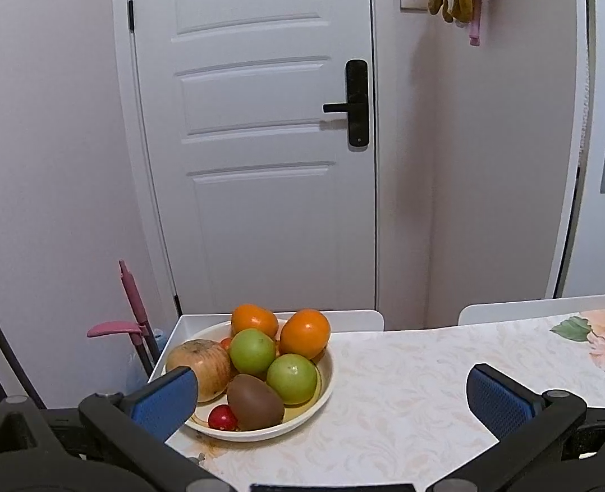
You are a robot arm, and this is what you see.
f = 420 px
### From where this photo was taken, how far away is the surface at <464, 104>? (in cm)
95.8 cm

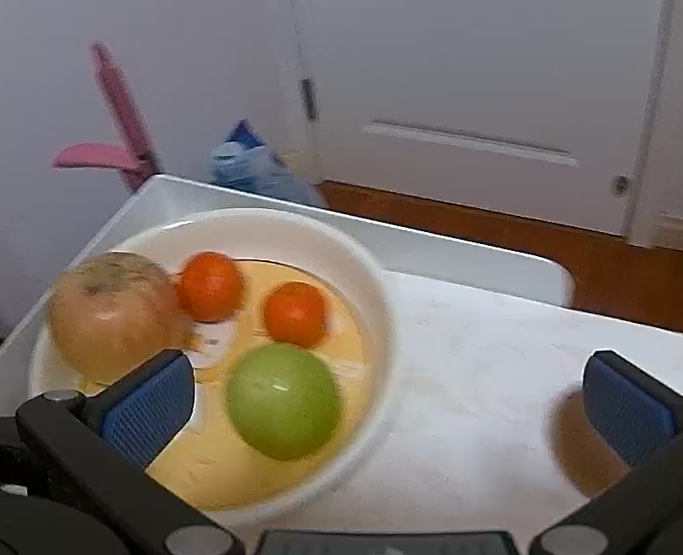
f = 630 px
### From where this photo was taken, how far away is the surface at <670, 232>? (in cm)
130.5 cm

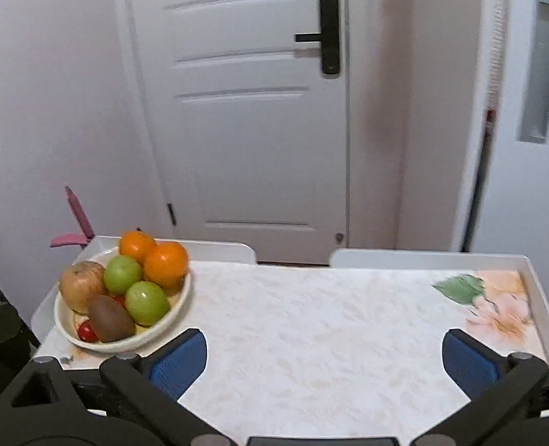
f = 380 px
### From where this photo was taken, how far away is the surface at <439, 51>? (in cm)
61.0 cm

